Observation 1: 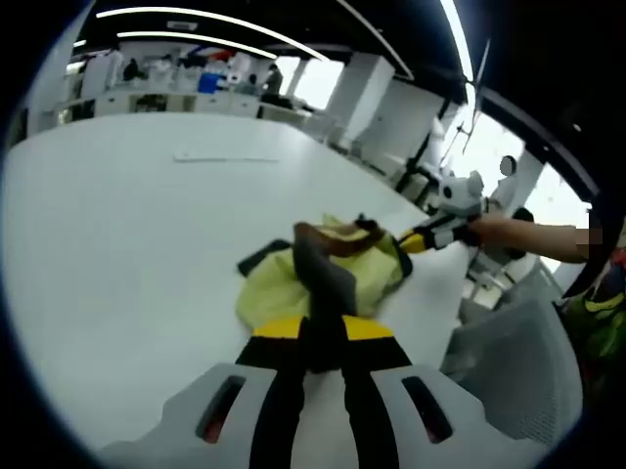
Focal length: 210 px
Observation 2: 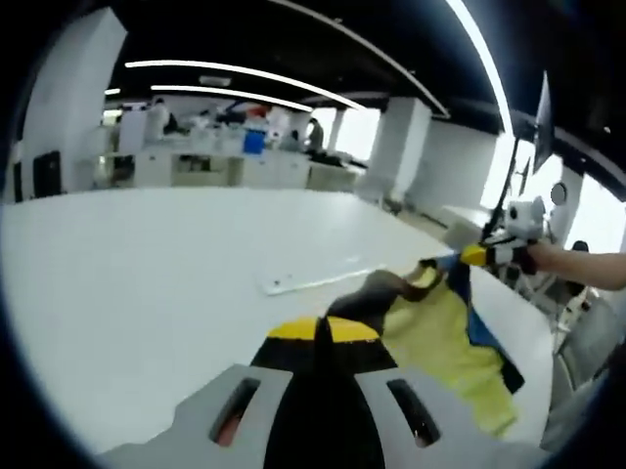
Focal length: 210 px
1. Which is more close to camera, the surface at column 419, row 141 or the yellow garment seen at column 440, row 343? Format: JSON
{"result": "yellow garment seen at column 440, row 343"}
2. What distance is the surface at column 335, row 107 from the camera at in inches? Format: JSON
{"result_in": 212.2}
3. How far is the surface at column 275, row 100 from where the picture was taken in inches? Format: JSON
{"result_in": 202.1}
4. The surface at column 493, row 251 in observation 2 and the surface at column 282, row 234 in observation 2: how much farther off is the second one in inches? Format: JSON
{"result_in": 10.0}
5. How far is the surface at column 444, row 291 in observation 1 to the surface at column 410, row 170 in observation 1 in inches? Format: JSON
{"result_in": 30.4}
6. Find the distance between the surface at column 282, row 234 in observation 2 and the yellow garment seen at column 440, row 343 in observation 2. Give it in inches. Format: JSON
{"result_in": 16.6}
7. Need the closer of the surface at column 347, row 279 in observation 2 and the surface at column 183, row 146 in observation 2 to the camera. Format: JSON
{"result": "surface at column 347, row 279 in observation 2"}
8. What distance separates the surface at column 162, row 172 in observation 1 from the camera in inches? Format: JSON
{"result_in": 11.8}
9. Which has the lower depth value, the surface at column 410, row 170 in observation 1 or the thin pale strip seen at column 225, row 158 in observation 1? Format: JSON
{"result": "thin pale strip seen at column 225, row 158 in observation 1"}
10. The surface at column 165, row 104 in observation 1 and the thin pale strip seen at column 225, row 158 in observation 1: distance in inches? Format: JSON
{"result_in": 183.8}
